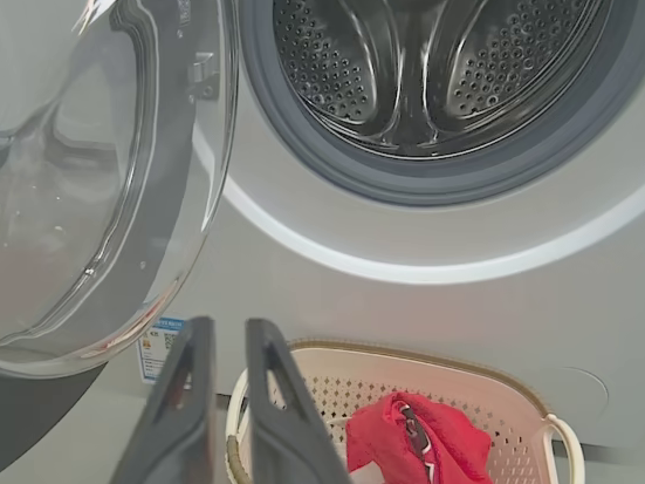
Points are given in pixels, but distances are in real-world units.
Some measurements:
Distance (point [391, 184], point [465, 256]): 10 centimeters
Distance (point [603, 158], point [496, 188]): 8 centimeters
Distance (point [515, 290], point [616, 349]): 12 centimeters
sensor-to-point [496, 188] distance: 53 centimeters
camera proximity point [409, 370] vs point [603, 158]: point [603, 158]
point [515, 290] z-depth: 56 centimeters
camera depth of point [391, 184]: 54 centimeters
